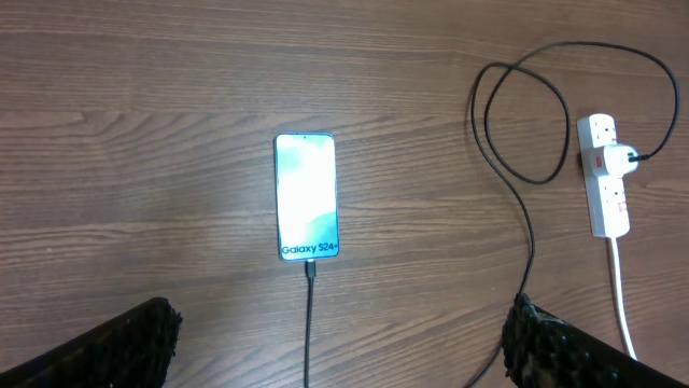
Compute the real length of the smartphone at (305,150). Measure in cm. The longest measurement of the smartphone at (305,150) is around 15.9cm.
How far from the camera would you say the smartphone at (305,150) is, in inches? The distance from the camera to the smartphone at (305,150) is 17.6in.
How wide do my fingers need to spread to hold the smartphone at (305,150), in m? The width of the smartphone at (305,150) is 0.075m.
